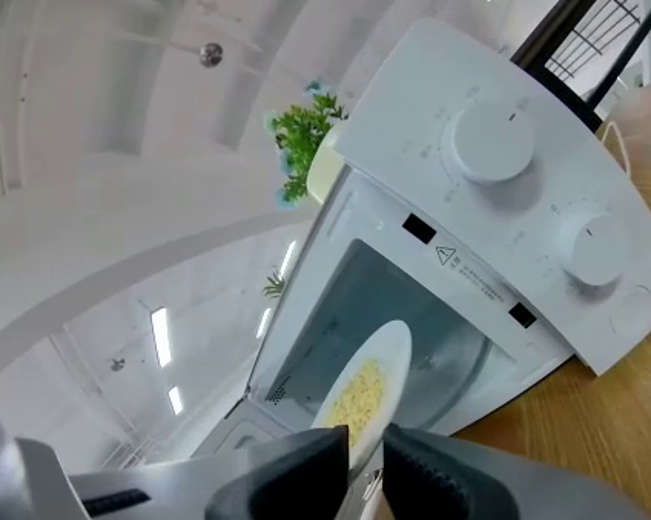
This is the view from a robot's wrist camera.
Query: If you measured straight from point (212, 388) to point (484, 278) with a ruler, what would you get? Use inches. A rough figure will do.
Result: Somewhere around 227 inches.
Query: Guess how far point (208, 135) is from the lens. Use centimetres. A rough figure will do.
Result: Somewhere near 277 centimetres.
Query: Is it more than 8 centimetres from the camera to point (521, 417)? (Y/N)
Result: Y.
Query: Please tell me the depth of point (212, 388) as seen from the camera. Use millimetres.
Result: Close to 4467 millimetres.
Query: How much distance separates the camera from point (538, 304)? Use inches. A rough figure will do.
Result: Point (538, 304) sits about 4 inches away.
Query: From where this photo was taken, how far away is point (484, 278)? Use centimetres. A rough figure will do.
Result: I'd say 14 centimetres.
